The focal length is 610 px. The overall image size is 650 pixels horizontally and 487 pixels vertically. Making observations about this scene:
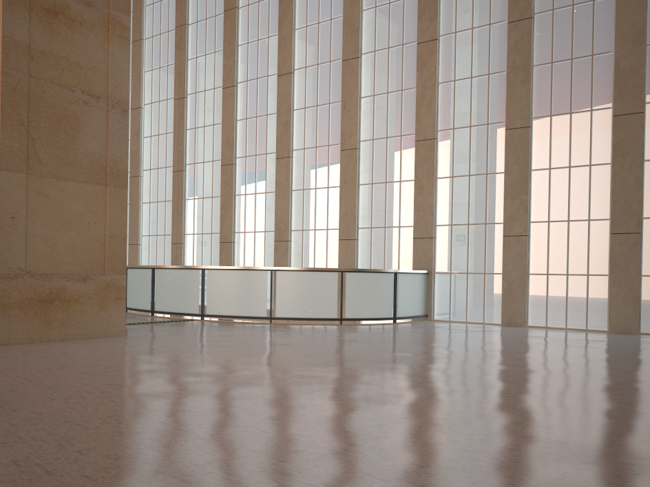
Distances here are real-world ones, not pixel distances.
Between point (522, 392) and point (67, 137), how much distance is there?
1084 cm

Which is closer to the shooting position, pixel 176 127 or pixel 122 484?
pixel 122 484

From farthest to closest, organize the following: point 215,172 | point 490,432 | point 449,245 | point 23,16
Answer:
point 215,172, point 449,245, point 23,16, point 490,432

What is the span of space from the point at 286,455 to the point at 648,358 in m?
9.73

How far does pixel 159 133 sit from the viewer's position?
1215 inches

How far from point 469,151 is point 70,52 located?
12.9m

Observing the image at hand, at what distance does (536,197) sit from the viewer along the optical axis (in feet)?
64.5

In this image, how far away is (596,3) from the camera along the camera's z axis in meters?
19.0

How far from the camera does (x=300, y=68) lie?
25.7 metres

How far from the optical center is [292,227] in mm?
25503

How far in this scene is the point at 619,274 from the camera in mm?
17956

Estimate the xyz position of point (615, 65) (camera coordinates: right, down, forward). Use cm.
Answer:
(863, -529, 1842)

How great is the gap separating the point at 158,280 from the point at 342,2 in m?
13.1

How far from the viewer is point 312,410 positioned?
6790 millimetres

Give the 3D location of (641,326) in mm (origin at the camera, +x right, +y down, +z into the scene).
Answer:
(9228, 2422, 17648)

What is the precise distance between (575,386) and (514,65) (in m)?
14.2

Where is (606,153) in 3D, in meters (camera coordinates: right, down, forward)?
(8.47, -2.70, 18.54)

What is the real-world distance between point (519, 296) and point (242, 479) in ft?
54.7

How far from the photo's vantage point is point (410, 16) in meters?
22.8

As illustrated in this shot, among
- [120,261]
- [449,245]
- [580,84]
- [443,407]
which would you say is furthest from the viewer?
[449,245]

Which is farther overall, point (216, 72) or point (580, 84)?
point (216, 72)

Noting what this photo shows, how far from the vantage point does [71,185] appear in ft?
44.6

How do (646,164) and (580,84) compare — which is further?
(580,84)
